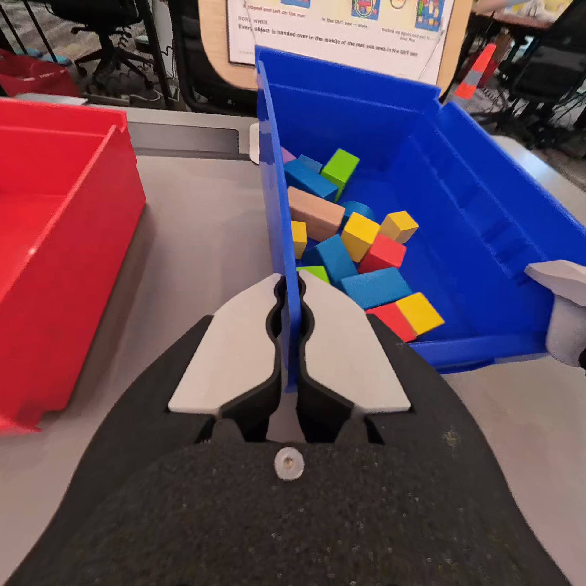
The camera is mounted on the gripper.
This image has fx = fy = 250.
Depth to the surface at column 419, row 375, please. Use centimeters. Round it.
about 7 centimeters

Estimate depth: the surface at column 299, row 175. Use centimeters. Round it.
about 26 centimeters

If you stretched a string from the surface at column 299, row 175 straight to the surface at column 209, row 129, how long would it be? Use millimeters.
about 336 millimeters

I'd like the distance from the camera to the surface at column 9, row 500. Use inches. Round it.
about 6 inches

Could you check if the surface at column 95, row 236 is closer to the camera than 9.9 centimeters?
no

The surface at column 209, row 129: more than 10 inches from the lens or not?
yes

